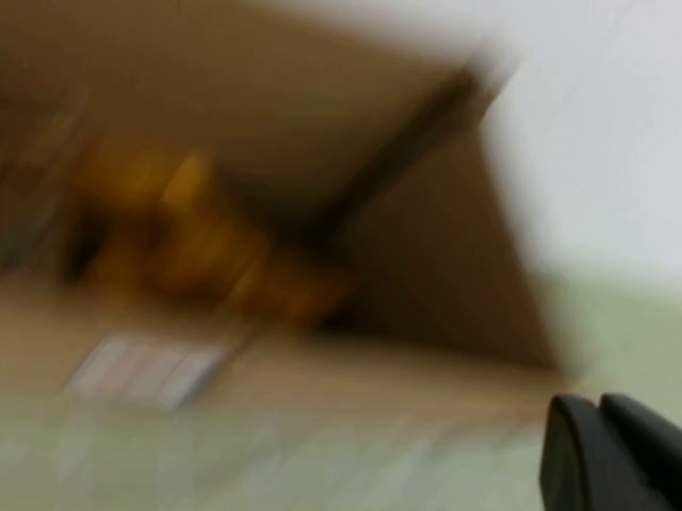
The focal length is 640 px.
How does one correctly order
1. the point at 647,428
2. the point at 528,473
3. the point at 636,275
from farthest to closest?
the point at 636,275 → the point at 528,473 → the point at 647,428

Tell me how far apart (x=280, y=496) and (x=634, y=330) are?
321 millimetres

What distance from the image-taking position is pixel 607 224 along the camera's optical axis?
53.1 cm

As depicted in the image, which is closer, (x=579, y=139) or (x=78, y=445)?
(x=78, y=445)

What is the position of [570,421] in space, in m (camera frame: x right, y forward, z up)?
(0.037, 0.104, -0.024)

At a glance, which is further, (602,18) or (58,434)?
(602,18)

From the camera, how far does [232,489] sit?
0.340m

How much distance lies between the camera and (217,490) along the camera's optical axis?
0.337 m

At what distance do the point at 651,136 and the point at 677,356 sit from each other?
0.585 feet

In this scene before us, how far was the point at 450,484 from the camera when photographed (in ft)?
1.295

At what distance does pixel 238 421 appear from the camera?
35.3 cm

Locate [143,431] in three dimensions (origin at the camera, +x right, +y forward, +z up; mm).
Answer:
(-100, 331, -83)

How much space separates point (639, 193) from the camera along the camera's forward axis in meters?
0.521

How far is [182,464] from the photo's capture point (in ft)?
1.095

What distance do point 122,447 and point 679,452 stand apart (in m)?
0.287

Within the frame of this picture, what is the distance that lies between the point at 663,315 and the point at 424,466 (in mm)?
272

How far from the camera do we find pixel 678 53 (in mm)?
466

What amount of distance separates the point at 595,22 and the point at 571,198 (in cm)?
13.1

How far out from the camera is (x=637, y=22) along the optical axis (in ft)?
1.498

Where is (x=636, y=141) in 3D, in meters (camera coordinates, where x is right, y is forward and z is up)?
(0.227, 0.499, 0.098)

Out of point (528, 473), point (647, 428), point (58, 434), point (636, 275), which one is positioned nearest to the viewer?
point (647, 428)

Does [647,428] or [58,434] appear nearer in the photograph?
[647,428]

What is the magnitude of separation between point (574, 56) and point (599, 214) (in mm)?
129
